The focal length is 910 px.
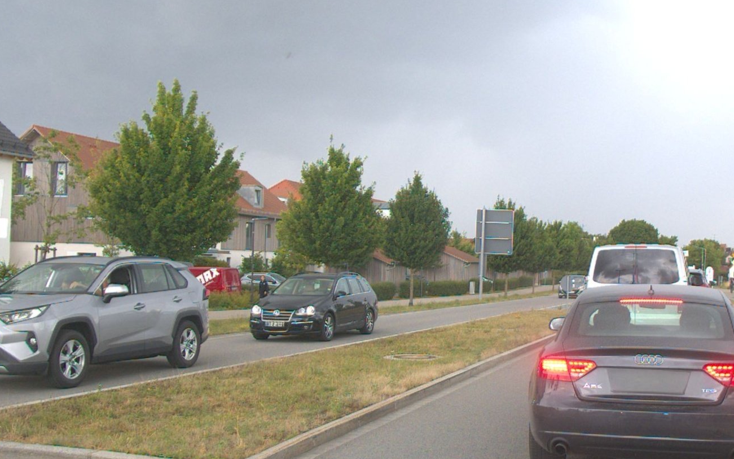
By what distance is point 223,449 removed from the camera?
7238 mm

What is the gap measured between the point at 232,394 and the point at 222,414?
119 centimetres

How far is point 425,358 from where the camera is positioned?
50.1 feet

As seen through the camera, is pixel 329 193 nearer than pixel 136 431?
No

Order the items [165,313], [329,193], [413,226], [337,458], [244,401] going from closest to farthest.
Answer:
[337,458] → [244,401] → [165,313] → [329,193] → [413,226]

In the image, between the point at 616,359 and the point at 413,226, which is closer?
the point at 616,359

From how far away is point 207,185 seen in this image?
27217 mm

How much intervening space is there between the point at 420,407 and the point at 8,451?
14.6 feet

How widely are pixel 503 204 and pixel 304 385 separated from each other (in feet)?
206

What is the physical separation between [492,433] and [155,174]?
19.9 meters

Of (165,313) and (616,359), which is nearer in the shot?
(616,359)

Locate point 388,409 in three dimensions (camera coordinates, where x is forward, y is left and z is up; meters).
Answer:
(9.71, -0.23, -1.84)

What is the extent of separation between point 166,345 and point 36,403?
325cm

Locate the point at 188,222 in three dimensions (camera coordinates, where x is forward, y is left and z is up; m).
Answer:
(26.95, 5.16, 0.19)

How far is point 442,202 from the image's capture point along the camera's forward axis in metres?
51.0

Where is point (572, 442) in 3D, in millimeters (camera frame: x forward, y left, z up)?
(6049, -1395, -1374)

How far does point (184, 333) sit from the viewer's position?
14.2m

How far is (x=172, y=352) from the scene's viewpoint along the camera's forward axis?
14197mm

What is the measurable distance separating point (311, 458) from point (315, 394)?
9.42 ft

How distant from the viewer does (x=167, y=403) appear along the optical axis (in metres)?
9.68

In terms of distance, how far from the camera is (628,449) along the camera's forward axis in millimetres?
5874

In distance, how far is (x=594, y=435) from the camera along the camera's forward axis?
5988 millimetres

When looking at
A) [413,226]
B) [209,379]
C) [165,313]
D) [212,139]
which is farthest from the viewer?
[413,226]
